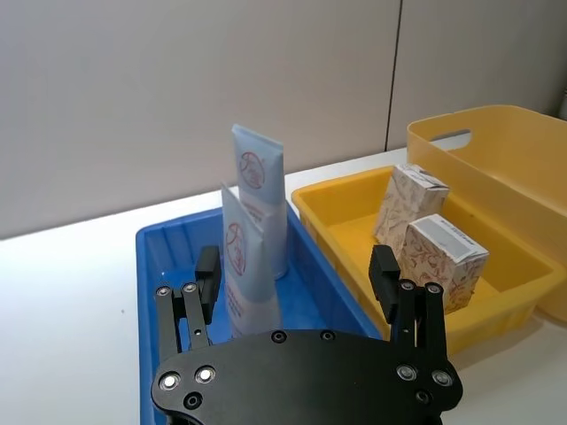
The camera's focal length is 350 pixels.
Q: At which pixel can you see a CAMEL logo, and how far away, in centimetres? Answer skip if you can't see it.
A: skip
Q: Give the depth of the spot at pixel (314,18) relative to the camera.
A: around 46.9 cm
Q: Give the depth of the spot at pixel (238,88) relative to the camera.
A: around 48.5 cm
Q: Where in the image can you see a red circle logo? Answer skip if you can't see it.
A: (236,237)
